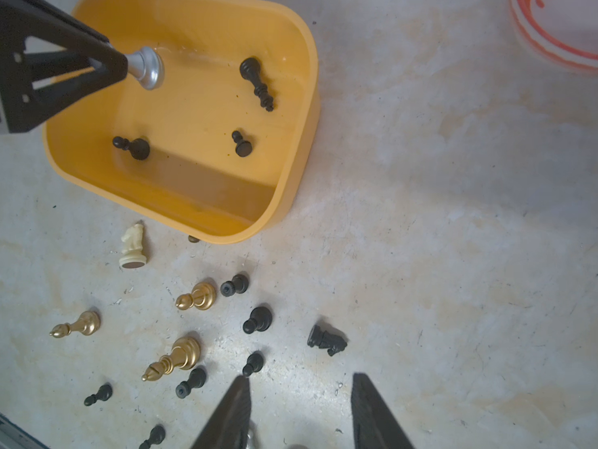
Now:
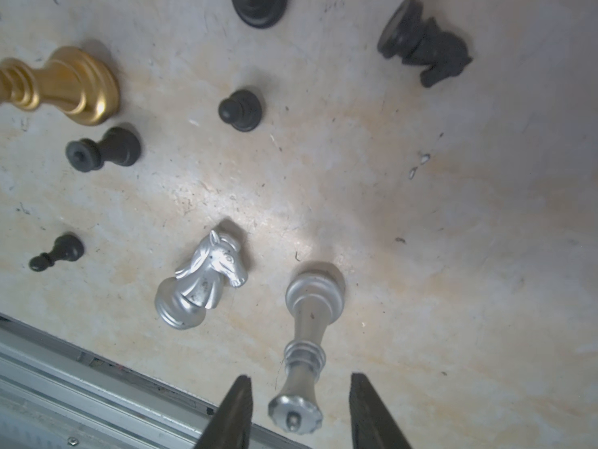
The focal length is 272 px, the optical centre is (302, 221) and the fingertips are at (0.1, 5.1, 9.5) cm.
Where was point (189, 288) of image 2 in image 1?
out of view
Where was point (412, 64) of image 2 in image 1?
[322, 348]
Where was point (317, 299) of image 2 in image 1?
out of view
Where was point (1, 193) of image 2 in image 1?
[129, 400]
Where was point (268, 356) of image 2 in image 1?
out of view
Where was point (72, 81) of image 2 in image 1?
[183, 354]
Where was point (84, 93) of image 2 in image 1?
[187, 356]
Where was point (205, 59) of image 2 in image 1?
[239, 340]
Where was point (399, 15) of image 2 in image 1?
[312, 332]
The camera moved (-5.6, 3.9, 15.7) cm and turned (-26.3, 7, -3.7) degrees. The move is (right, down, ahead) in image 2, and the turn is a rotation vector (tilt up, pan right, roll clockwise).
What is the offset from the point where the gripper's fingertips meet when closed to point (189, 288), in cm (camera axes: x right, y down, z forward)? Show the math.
In image 1: out of view, so can't triangulate
Depth by eye ≈ 13.7 cm
Right of the camera ≈ -5.7 cm
Down from the camera ≈ 3.1 cm
Offset = (right, down, depth) - fingertips = (-5.7, 3.1, 13.7) - (0.1, 5.1, 9.5) = (-5.8, -2.0, 4.2) cm
Between the fingers? no
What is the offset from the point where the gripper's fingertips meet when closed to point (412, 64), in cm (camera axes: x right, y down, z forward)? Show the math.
In image 1: (322, 348)
Lens distortion: small, but non-square pixels can throw off triangulation
Depth by eye ≈ 9.6 cm
Right of the camera ≈ 3.9 cm
Down from the camera ≈ -5.2 cm
Offset = (right, down, depth) - fingertips = (3.9, -5.2, 9.6) - (0.1, 5.1, 9.5) = (3.8, -10.3, 0.1) cm
Between the fingers? no
